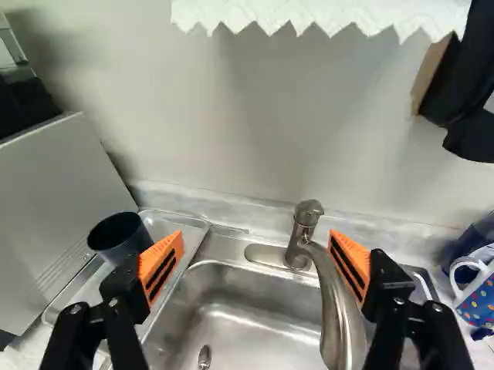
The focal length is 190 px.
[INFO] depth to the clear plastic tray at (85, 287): 40.5 cm
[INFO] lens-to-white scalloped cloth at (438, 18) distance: 10.5 cm
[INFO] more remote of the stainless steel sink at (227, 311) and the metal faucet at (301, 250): the stainless steel sink
